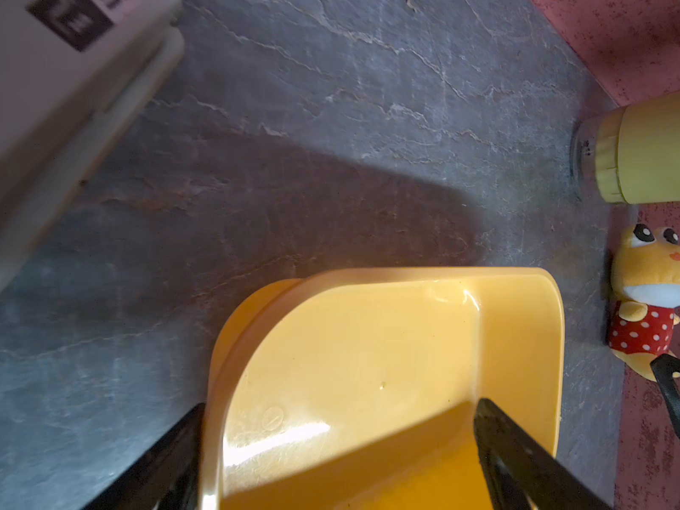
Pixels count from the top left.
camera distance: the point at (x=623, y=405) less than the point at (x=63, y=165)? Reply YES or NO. NO
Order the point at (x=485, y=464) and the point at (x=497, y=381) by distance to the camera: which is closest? the point at (x=485, y=464)
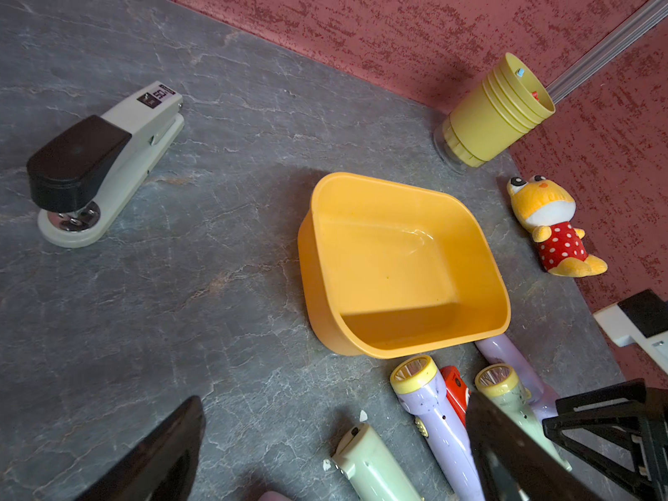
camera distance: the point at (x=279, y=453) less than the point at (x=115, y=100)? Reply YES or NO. YES
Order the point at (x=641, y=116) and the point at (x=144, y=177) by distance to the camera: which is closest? the point at (x=144, y=177)
